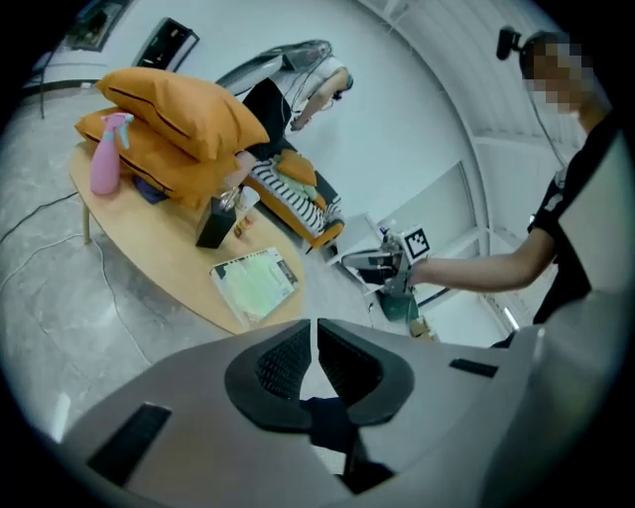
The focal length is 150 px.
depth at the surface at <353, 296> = 206.9 cm
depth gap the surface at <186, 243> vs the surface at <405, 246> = 4.7 cm
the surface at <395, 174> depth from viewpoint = 171.7 cm
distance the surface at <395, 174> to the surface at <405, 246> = 196.7 cm
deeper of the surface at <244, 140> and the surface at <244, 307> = the surface at <244, 140>
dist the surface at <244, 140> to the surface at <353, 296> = 210.7 cm
